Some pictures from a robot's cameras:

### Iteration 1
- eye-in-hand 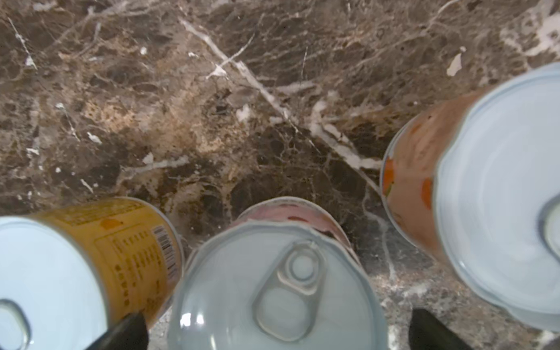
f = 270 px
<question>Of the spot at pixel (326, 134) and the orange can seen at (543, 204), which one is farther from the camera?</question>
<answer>The spot at pixel (326, 134)</answer>
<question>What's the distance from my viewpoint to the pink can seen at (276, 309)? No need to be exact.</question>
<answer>3 inches</answer>
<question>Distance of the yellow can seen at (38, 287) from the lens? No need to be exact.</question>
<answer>4 inches</answer>

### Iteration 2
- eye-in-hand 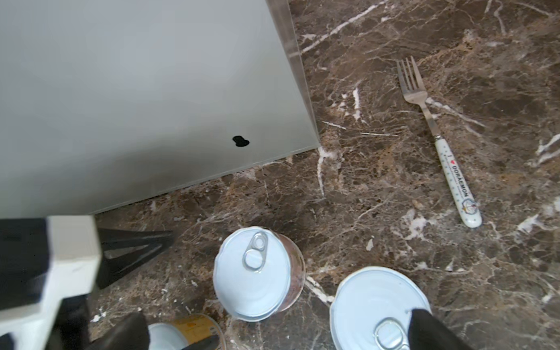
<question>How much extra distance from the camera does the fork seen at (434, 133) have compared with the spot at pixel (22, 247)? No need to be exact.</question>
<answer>6 inches</answer>
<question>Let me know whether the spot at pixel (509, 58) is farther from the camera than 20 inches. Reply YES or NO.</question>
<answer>NO</answer>
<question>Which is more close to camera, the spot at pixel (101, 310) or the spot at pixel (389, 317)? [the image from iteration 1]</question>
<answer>The spot at pixel (101, 310)</answer>
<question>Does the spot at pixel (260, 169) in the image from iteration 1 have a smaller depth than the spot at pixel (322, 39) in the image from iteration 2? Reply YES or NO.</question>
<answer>YES</answer>

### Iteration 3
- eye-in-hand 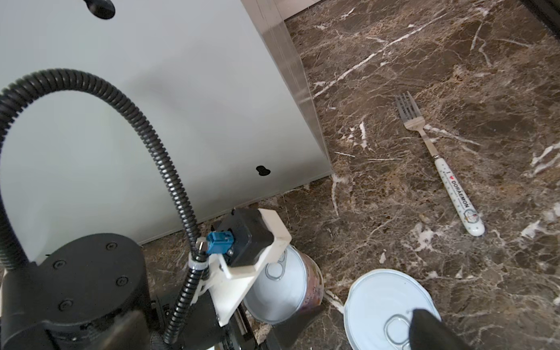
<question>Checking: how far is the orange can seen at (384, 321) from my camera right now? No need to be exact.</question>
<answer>9 inches</answer>
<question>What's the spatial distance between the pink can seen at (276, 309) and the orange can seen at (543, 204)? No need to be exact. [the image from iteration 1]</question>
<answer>3 inches</answer>
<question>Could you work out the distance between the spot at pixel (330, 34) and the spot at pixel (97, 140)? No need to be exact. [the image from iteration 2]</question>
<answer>12 inches</answer>
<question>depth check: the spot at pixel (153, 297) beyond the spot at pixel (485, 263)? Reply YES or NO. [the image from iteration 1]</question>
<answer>YES</answer>
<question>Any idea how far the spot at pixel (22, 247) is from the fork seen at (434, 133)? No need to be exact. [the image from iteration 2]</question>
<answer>13 inches</answer>
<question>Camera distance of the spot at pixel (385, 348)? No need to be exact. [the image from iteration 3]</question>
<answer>9 inches</answer>
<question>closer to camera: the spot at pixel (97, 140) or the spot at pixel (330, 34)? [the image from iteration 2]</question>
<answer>The spot at pixel (97, 140)</answer>
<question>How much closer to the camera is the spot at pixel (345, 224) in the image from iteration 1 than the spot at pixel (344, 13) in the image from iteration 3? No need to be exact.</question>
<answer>13 inches</answer>
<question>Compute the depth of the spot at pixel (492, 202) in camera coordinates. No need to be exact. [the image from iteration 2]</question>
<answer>10 inches</answer>
